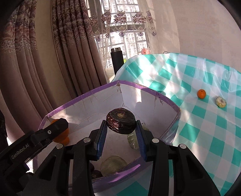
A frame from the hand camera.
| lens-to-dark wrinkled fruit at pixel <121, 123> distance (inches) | 4.2 |
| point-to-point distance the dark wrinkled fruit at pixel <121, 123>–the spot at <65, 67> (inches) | 32.0 |
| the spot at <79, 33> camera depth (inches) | 22.0 |
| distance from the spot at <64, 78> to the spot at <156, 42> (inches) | 44.1 |
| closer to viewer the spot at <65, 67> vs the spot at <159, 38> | spot at <65, 67> |
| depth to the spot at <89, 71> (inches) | 29.2 |
